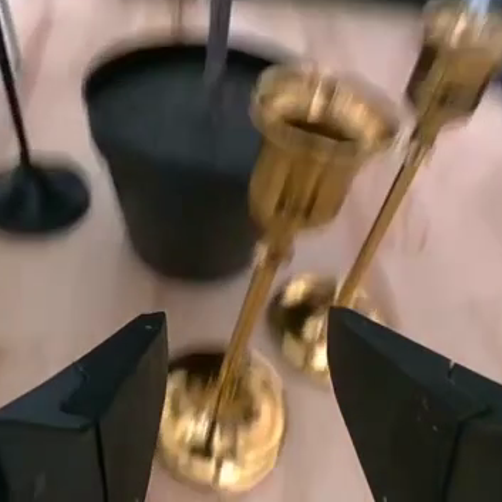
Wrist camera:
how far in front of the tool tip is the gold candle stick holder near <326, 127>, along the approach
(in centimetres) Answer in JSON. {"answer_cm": 1.2}
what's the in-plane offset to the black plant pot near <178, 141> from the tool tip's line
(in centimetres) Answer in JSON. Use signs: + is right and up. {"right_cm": -2.5, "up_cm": 3.0}
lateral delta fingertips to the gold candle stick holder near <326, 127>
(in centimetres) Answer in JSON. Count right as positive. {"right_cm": 1.7}
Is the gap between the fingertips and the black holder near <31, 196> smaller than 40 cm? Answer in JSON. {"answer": true}
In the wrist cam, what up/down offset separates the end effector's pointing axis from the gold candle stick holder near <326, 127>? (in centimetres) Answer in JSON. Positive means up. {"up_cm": 4.6}
